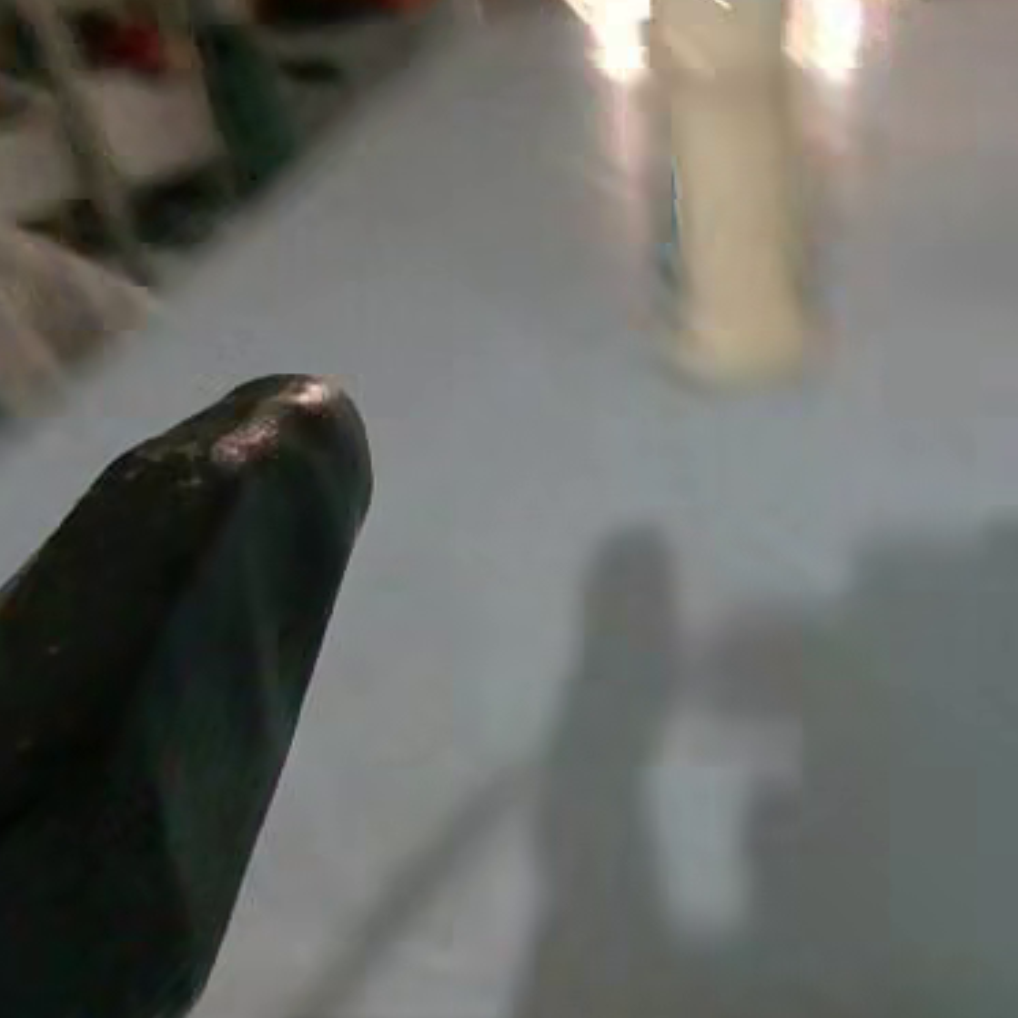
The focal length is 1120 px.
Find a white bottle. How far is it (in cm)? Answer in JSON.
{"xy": [724, 132], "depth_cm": 28.3}
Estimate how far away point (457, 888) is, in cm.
18.4
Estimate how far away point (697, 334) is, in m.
0.317
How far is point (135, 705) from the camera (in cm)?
6.1
